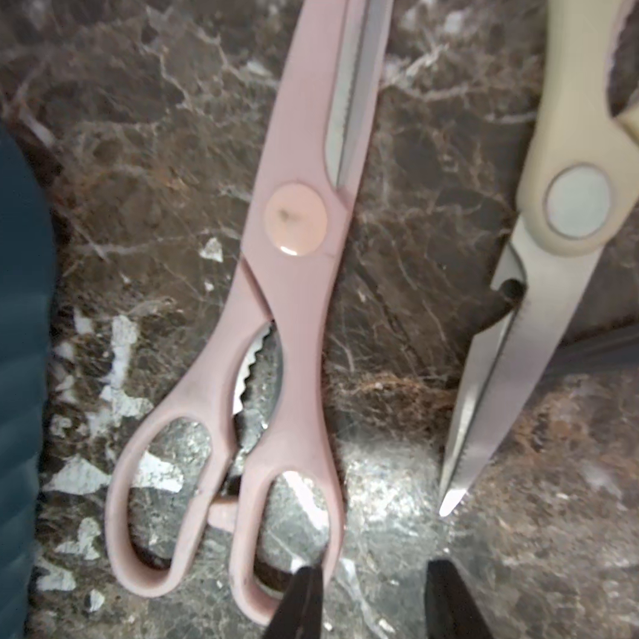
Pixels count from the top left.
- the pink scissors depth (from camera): 9.7 cm
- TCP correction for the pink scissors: left 1.0 cm, up 9.7 cm
